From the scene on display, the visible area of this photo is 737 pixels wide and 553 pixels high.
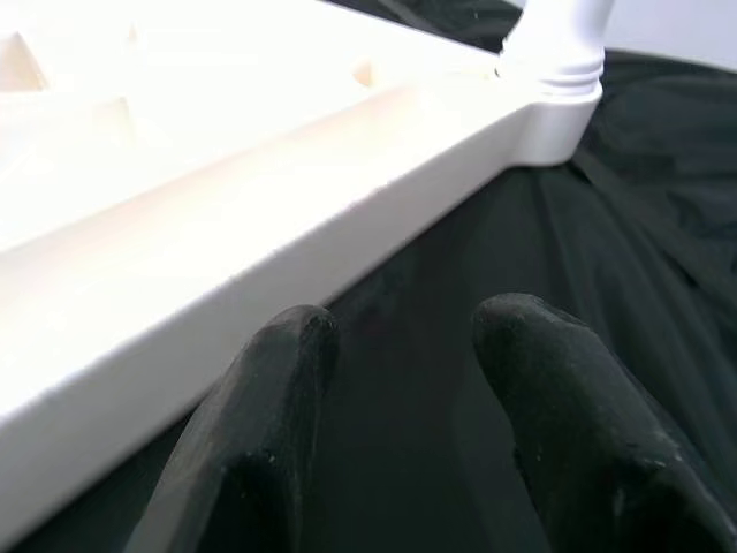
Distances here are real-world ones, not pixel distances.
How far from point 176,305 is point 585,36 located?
21.4 cm

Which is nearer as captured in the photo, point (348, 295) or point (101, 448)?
point (101, 448)

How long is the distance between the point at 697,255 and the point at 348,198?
154mm

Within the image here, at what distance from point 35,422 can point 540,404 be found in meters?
0.092

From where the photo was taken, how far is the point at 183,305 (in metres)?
0.105

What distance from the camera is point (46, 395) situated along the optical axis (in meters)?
0.089

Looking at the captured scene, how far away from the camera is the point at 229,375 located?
0.243 ft

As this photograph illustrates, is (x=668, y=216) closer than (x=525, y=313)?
No

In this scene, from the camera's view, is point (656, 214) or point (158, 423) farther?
point (656, 214)

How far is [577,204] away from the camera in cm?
21.9

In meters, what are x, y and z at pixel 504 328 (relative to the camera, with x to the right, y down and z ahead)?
(0.025, 0.011, 0.086)

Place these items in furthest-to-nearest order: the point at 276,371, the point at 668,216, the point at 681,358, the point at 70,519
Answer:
the point at 668,216
the point at 681,358
the point at 70,519
the point at 276,371

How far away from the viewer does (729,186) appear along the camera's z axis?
0.782 ft

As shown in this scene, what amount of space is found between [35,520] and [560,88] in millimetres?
241

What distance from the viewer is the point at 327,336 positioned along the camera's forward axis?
3.47 inches

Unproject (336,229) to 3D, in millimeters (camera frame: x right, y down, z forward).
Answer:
(-9, -12, 140)

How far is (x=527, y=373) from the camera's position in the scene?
0.248ft

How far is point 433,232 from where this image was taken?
0.193 metres

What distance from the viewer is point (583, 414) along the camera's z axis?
0.062 m

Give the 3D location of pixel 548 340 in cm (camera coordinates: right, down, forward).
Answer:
(2.8, 1.1, 7.3)

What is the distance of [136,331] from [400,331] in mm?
83

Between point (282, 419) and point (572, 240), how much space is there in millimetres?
172

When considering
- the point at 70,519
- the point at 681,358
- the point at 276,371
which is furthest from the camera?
the point at 681,358
